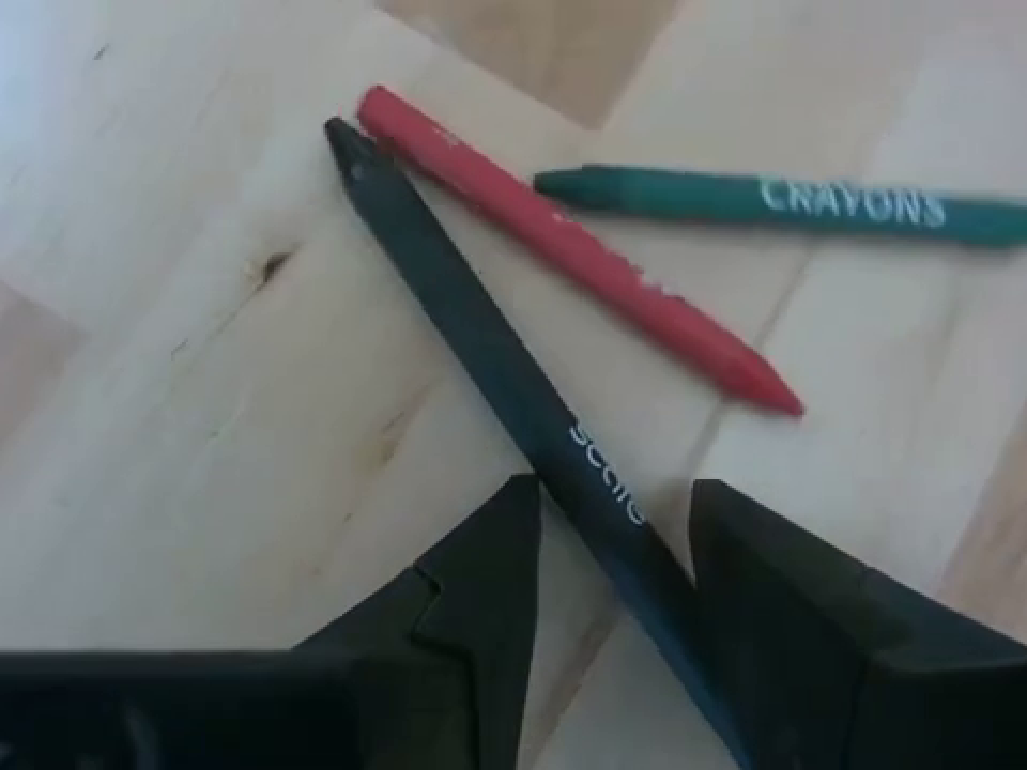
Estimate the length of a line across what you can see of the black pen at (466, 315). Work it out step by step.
Real span ≈ 8.9 cm
Edge pixels: (330, 120), (703, 656)
Span in the image = √((703 - 330)² + (656 - 120)²) = 653 px
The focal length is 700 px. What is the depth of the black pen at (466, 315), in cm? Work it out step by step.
Depth = focal length × real span / span in the image = 700 × 8.9 / 653 = 9.5 cm
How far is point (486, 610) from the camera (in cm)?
6.7
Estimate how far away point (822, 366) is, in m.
0.100
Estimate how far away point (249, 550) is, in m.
0.092
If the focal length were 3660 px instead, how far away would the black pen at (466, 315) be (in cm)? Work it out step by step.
Depth = focal length × real span / span in the image = 3660 × 8.9 / 653 = 49.9 cm
